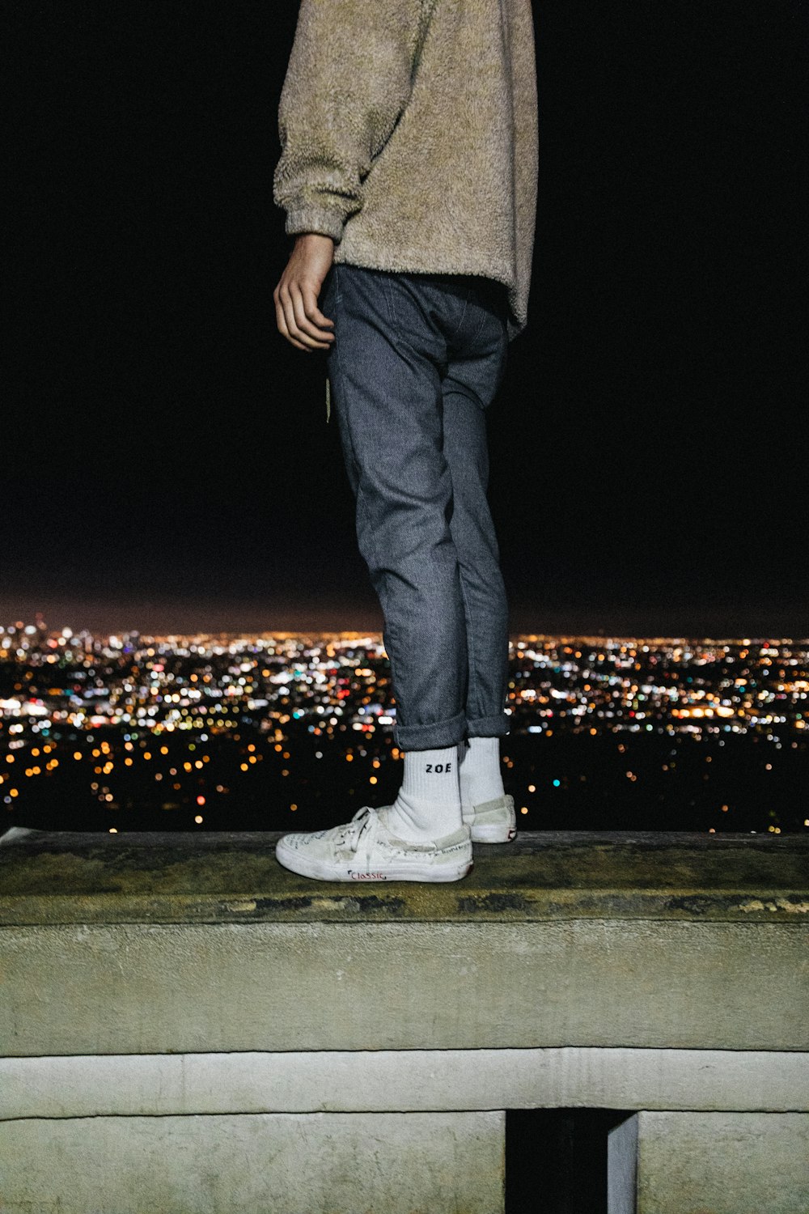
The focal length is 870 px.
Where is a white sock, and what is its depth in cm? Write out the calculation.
Location: (427, 796)
Endpoints: (413, 839), (442, 747)
Span in the image = sqrt((442 - 413)^2 + (839 - 747)^2) = 96 px
Actual span: about 14.4 cm
Distance from the camera = focal length * actual span / span in the image = 870 * 14.4 / 96 = 130.5 cm
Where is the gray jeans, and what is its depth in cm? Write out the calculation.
Location: (425, 486)
Endpoints: (403, 274), (450, 744)
Span in the image = sqrt((450 - 403)^2 + (744 - 274)^2) = 472 px
Actual span: about 71.4 cm
Distance from the camera = focal length * actual span / span in the image = 870 * 71.4 / 472 = 131.6 cm
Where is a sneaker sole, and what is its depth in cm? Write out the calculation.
Location: (370, 876)
Endpoints: (278, 861), (464, 876)
Span in the image = sqrt((464 - 278)^2 + (876 - 861)^2) = 187 px
Actual span: about 27.1 cm
Distance from the camera = focal length * actual span / span in the image = 870 * 27.1 / 187 = 126.1 cm
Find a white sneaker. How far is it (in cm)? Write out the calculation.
Location: (375, 854)
Endpoints: (276, 849), (469, 859)
Span in the image = sqrt((469 - 276)^2 + (859 - 849)^2) = 193 px
Actual span: about 28.4 cm
Distance from the camera = focal length * actual span / span in the image = 870 * 28.4 / 193 = 128.0 cm
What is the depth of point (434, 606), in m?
1.285
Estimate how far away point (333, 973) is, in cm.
117.7
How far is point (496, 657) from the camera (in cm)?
148.3
